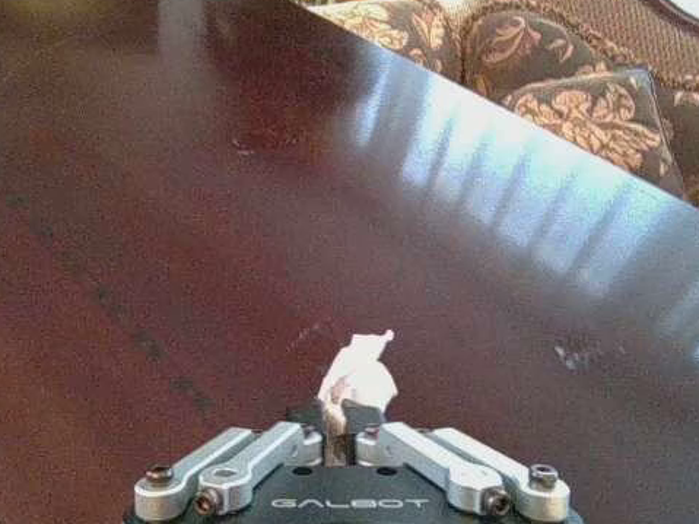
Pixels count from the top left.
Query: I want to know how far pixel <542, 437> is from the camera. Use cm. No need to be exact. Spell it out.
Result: twenty-four centimetres
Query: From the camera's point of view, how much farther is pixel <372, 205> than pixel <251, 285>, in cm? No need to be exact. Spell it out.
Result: seven centimetres
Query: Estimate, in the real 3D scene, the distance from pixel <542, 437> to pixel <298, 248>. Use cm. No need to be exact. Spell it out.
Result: fourteen centimetres
